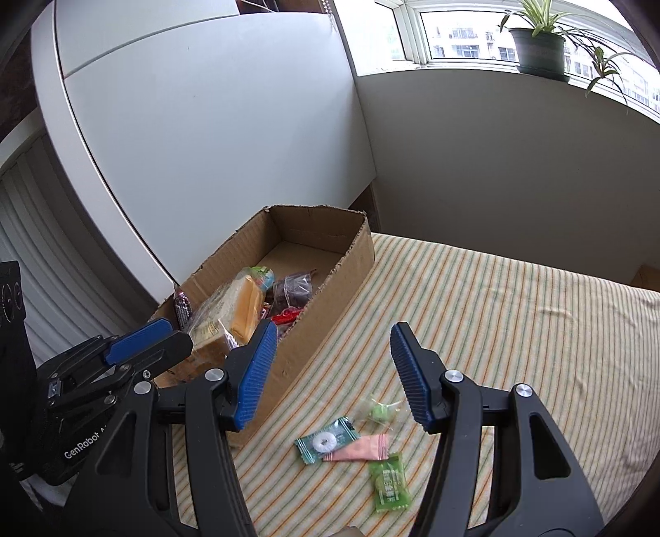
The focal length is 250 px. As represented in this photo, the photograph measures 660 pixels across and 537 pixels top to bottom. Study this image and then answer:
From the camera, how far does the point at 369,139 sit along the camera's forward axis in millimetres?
667

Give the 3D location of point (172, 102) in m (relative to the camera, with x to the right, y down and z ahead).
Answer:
(-0.216, -0.216, 0.246)

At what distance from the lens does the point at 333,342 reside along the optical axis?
23.3cm

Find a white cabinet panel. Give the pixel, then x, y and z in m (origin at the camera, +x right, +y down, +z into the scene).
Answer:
(206,136), at (-0.183, -0.183, 0.309)

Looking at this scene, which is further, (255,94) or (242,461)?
(255,94)

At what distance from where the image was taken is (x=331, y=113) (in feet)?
1.70

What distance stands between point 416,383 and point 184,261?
13.83 inches

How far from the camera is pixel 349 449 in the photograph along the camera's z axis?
5.95 inches

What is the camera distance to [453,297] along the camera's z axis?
0.754 ft

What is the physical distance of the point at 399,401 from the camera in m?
0.17

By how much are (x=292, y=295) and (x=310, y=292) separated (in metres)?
0.02

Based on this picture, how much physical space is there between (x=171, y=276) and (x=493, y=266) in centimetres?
41.4

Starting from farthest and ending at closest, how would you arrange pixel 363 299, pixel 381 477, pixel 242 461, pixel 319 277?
pixel 319 277, pixel 363 299, pixel 242 461, pixel 381 477

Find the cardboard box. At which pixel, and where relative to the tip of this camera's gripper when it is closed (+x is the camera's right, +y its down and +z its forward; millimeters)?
[331,298], offset (-2, -5, 90)

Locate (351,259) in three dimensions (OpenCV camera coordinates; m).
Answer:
(0.018, -0.002, 0.234)

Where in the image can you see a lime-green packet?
[389, 481]

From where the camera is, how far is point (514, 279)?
0.22 m

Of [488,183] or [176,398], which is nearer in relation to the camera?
[176,398]

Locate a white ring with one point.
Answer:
(325, 440)

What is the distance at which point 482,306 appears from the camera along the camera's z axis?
8.32 inches

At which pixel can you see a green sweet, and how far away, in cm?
[382,411], 16.6 cm

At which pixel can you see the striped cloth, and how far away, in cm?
(515, 322), 18.7 cm

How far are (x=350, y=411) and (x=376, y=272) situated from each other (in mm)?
156
